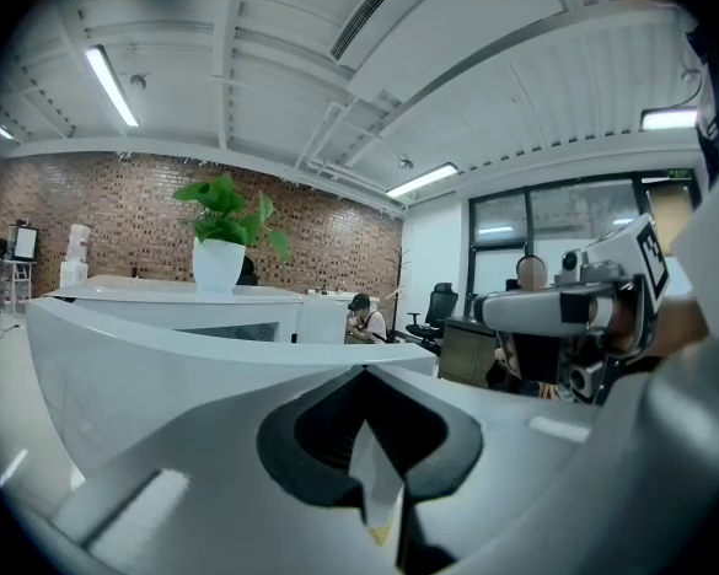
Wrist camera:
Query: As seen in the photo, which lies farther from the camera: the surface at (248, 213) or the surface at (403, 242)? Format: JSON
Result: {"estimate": "surface at (403, 242)"}
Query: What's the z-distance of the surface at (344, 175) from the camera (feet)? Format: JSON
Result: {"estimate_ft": 8.5}
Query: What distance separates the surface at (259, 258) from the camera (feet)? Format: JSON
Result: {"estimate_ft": 8.0}
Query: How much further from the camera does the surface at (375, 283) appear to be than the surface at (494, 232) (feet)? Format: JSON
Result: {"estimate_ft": 3.7}
